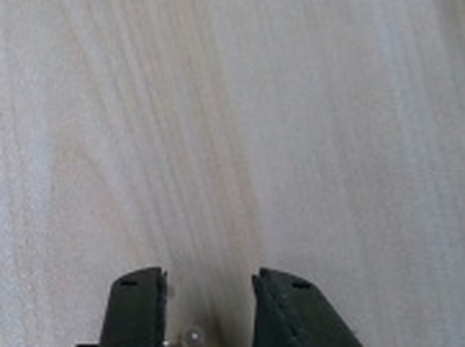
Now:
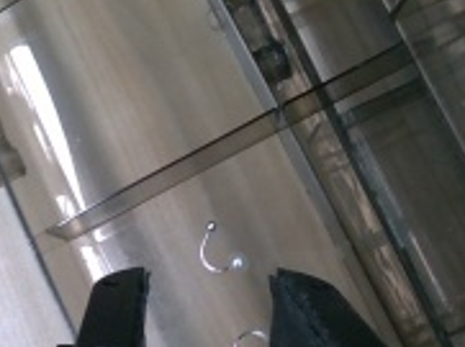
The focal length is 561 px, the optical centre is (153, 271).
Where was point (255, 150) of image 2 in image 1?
out of view
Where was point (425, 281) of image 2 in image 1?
out of view
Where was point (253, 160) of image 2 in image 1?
out of view
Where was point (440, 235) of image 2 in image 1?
out of view
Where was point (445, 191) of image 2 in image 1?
out of view
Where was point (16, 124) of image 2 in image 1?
out of view
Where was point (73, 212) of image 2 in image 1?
out of view
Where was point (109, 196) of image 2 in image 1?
out of view
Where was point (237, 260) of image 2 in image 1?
out of view
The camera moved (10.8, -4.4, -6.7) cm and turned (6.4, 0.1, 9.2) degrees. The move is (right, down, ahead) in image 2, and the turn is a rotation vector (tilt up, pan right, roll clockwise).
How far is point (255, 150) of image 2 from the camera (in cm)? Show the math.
Same point in image 1: out of view, so can't triangulate
Depth ≈ 18.3 cm
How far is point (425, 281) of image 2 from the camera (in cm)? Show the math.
Same point in image 1: out of view, so can't triangulate
Depth ≈ 17.5 cm
